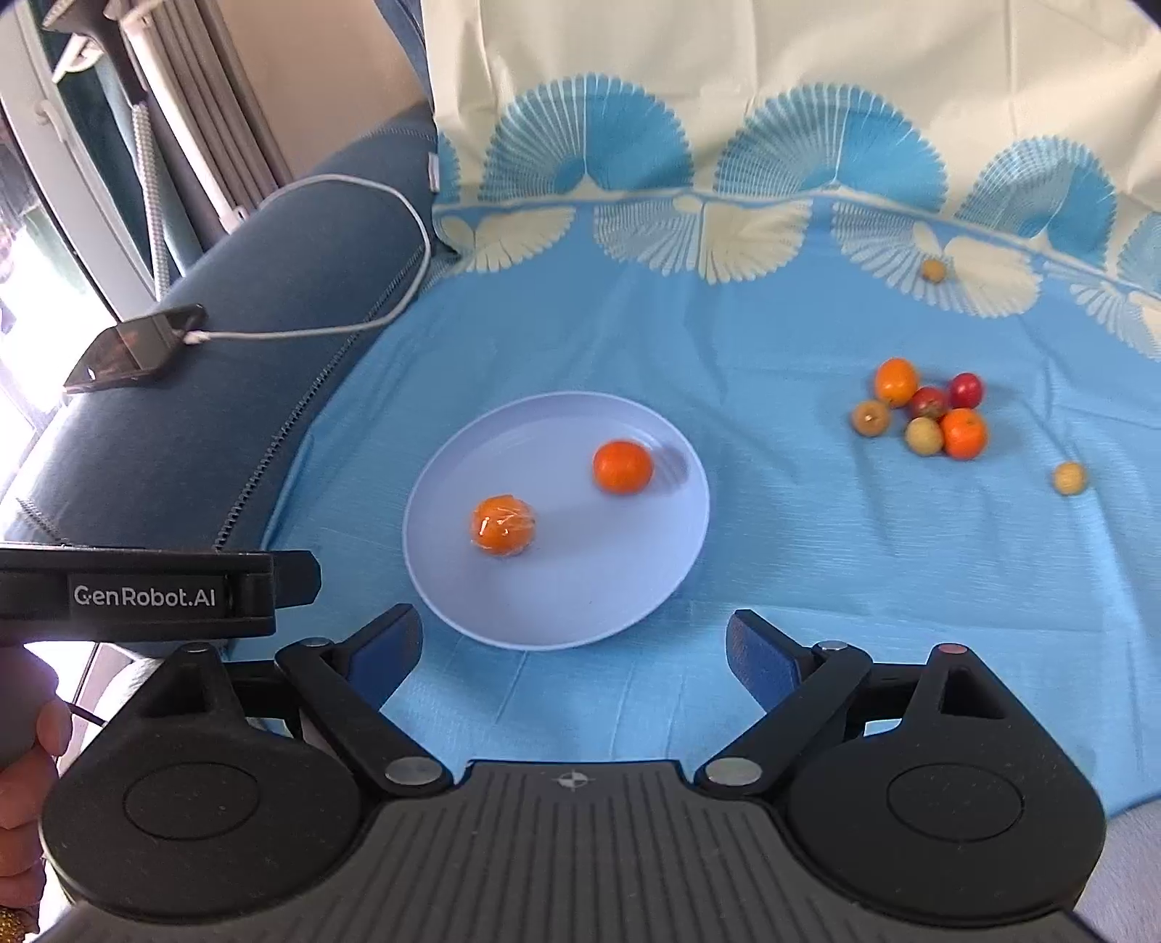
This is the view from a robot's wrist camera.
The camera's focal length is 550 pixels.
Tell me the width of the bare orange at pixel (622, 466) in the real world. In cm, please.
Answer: 4.0 cm.
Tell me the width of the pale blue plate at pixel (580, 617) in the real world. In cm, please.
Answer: 19.2 cm.
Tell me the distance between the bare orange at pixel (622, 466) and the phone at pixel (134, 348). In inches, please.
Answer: 15.2 in.
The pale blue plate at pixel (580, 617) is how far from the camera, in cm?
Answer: 30.6 cm.
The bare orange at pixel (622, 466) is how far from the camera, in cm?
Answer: 34.1 cm.
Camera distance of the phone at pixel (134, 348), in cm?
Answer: 31.1 cm.
